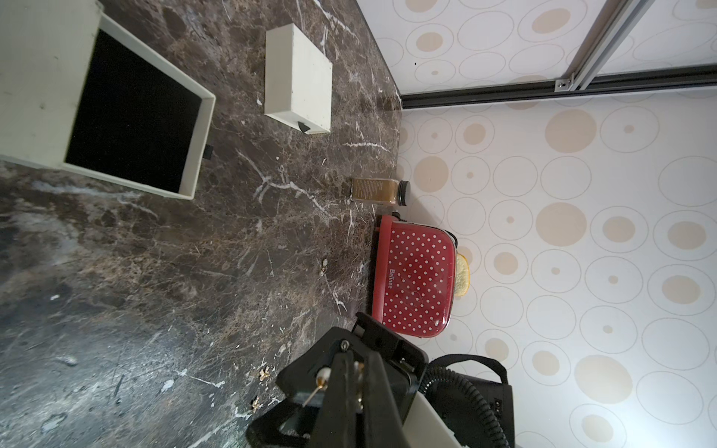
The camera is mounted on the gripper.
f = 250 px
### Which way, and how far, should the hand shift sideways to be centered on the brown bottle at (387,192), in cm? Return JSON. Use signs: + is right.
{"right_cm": 5.8}

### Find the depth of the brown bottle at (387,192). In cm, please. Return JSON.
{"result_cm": 44.6}

